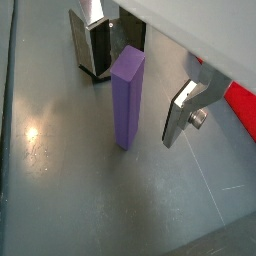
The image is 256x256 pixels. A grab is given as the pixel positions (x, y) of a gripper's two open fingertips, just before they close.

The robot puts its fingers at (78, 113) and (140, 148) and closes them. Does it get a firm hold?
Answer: No

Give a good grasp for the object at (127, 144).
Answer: [[110, 82], [146, 103]]

